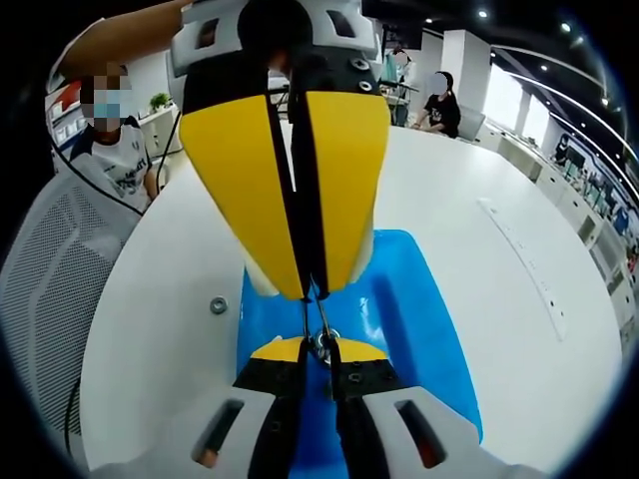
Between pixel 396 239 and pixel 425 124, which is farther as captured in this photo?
pixel 425 124

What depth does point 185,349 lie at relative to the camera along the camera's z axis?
12.7cm

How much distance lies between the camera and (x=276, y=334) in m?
0.145

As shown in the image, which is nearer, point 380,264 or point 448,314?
point 448,314

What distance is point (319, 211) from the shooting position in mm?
46

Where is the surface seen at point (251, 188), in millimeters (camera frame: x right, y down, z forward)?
(-15, -12, 42)

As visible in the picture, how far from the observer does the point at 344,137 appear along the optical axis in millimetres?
44

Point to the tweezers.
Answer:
(325,318)

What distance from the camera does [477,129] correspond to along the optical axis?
4.835 feet

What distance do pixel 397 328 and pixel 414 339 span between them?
1.9 cm

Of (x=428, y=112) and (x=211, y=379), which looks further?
(x=428, y=112)

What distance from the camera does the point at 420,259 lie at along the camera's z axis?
13.6cm

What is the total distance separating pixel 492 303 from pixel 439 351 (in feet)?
0.411

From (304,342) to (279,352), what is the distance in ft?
0.049

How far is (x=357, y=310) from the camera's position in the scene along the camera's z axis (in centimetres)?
16.2

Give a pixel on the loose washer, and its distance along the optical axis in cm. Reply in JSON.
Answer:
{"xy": [218, 304], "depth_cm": 16.0}

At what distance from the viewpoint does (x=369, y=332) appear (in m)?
0.149

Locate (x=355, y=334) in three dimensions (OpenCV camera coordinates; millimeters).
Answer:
(26, 69, 147)

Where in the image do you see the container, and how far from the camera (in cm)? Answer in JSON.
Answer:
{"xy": [419, 329], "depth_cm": 12.9}

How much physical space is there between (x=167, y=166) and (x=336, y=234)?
108.3 centimetres
